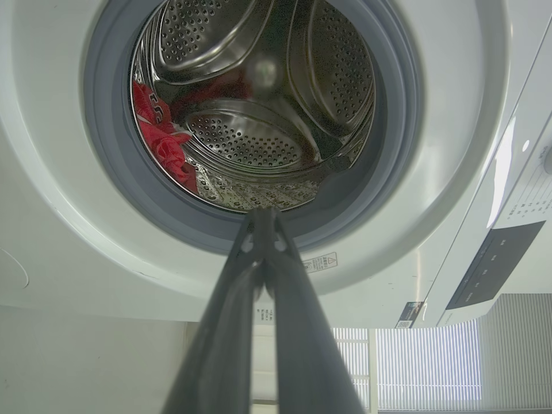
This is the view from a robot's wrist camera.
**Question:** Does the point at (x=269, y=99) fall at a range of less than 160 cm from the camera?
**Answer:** yes

